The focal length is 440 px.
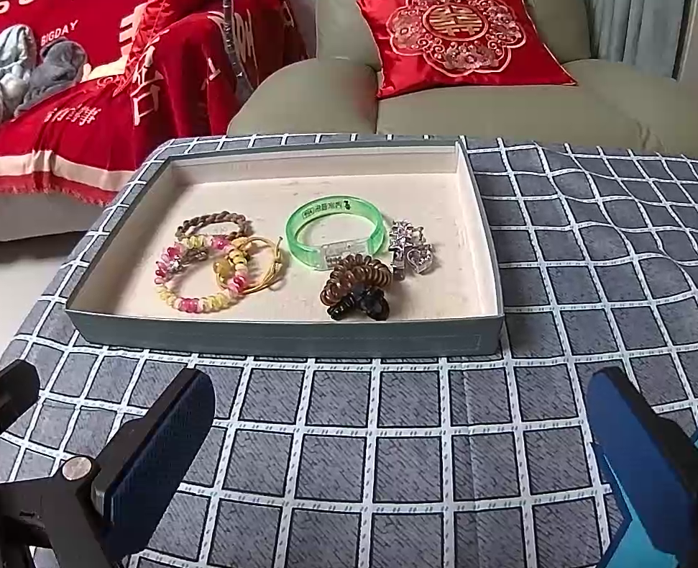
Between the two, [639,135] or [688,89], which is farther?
[688,89]

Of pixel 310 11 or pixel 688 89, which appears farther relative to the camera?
pixel 310 11

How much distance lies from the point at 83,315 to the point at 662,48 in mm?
1320

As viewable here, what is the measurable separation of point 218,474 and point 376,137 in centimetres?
37.3

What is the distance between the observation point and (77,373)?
0.897 feet

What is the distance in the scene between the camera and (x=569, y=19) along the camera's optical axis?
969mm

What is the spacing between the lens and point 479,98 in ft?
2.428

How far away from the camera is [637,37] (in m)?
0.864

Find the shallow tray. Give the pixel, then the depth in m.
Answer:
[282, 335], 0.253 m

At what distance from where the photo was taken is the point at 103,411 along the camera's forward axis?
24.9cm

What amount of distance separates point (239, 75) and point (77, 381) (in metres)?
0.760

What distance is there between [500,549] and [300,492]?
103 millimetres

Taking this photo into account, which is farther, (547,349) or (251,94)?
(251,94)

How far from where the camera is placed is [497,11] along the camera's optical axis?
0.832 m

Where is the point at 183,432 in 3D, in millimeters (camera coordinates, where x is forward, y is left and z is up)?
(88, 36, -32)

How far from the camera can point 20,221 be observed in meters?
1.082

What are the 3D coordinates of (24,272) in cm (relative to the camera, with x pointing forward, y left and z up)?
(123.7, 113.6, 1.1)

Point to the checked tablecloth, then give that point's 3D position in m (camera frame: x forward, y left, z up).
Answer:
(663, 274), at (0.276, -0.238, 0.003)

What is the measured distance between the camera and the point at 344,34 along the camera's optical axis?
3.367 feet
